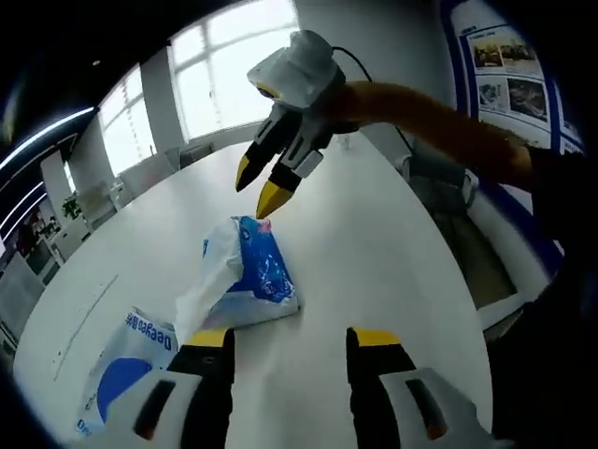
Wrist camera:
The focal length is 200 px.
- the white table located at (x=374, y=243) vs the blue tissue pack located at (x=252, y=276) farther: The white table
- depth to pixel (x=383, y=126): 63.0 inches
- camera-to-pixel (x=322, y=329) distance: 6.6 inches
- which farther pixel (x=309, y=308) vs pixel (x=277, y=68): Pixel (x=309, y=308)
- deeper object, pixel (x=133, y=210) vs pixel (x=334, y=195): Pixel (x=133, y=210)
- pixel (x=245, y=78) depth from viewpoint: 63.8 inches
